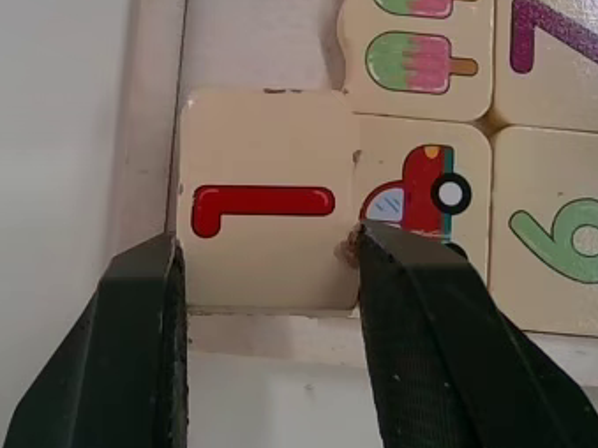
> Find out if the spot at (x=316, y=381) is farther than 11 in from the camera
no
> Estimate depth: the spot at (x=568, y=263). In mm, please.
131 mm
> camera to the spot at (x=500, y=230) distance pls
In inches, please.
5 in
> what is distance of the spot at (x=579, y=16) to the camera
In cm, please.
13 cm
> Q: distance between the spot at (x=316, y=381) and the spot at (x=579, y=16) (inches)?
3 in
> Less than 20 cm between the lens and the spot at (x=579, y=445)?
yes
